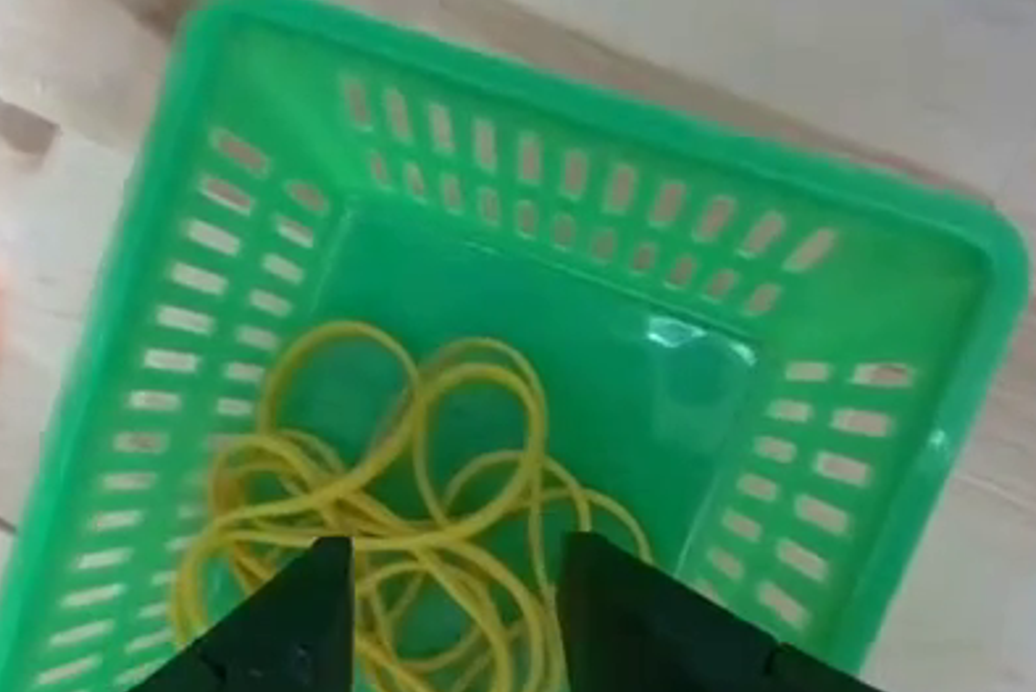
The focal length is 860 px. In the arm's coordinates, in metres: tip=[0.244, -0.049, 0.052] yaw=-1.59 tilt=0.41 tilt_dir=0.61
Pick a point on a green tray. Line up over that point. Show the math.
Green tray: pixel (611, 140)
Spot straight below the gripper: (520, 525)
Gap right in the picture ≈ 0.017 m
Gap up in the picture ≈ 0.057 m
Picture right, in the arm's axes = (cos(yaw), sin(yaw)) = (cos(-1.59), sin(-1.59)) = (-0.019, -1.000)
Picture up, in the arm's axes = (-sin(yaw), cos(yaw)) = (1.000, -0.019)
Move = gap right × picture right + gap up × picture up = 0.017 × (-0.019, -1.000) + 0.057 × (1.000, -0.019) = (0.057, -0.018) m
Target = tip + move = (0.244, -0.049) + (0.057, -0.018) = (0.301, -0.067) m
Length of the move = √(0.057² + (-0.018)²) = 0.060 m
Lined up to begin with (within 0.02 m)? 0.060 ≥ 0.02, so no
